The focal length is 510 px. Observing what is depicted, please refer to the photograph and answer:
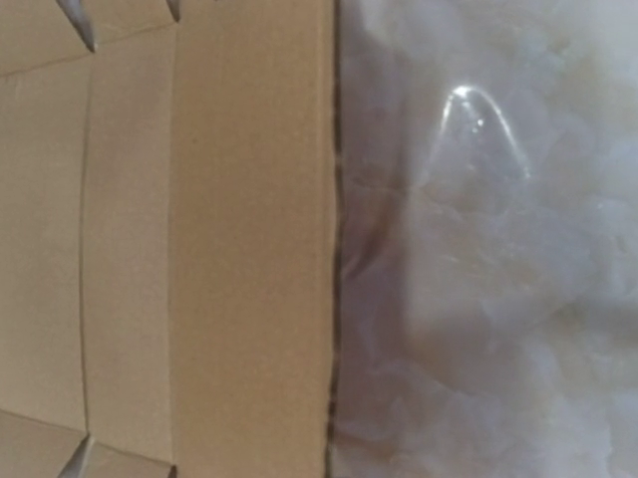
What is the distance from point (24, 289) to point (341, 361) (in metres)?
0.152

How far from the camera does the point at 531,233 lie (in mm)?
155

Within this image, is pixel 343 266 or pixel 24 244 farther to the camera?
pixel 24 244

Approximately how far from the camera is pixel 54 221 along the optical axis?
0.689 ft

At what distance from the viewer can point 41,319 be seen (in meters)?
0.214

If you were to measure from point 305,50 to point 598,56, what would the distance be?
96 mm

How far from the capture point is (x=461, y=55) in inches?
6.39

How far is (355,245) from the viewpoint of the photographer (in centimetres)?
17.3

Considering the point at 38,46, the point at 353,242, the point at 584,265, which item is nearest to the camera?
the point at 584,265

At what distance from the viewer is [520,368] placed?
0.155 meters

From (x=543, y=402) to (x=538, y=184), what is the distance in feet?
0.232

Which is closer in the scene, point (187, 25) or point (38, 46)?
point (187, 25)

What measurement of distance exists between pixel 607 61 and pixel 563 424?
119 millimetres

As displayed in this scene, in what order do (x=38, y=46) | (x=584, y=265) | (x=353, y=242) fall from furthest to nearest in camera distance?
(x=38, y=46), (x=353, y=242), (x=584, y=265)

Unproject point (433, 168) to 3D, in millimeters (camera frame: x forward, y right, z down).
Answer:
(165, 39, -23)

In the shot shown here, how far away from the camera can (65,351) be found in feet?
0.686

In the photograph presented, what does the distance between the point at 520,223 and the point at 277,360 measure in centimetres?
8.9

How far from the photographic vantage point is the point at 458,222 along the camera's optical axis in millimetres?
162

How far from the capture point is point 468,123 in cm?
16.1

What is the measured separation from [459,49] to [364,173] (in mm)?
54

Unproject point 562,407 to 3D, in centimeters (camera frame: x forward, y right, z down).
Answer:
(15.0, 8.0, 5.5)

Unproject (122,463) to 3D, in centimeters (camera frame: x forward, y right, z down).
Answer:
(19.4, -8.0, 9.4)
